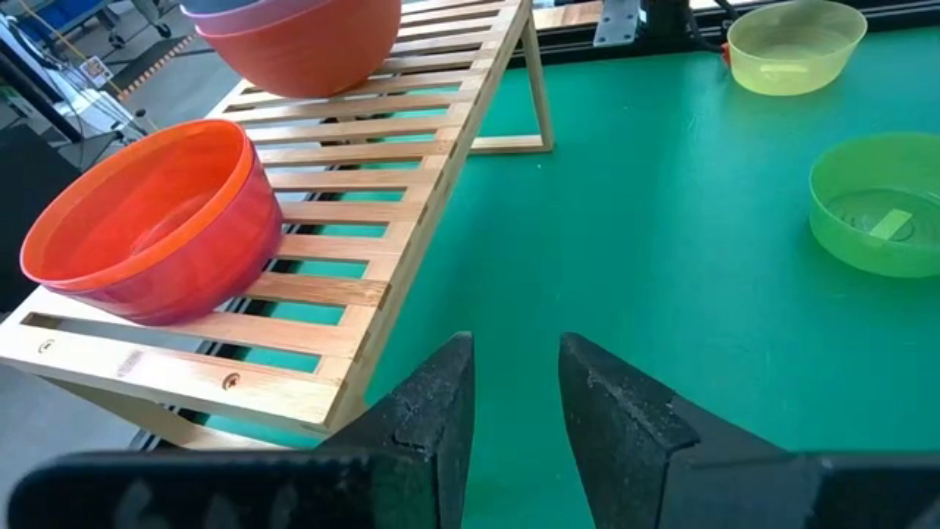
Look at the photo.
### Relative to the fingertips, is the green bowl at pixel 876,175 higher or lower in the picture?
higher

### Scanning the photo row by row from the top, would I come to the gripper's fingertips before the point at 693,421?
yes

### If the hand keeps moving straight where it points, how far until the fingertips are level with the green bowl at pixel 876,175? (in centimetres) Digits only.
28.9

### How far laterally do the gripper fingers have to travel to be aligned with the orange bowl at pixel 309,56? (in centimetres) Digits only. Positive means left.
11.8

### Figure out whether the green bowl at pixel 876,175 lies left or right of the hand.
right

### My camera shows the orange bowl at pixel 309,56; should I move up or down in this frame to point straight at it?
up

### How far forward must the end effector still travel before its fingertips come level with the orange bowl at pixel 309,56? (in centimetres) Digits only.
23.7

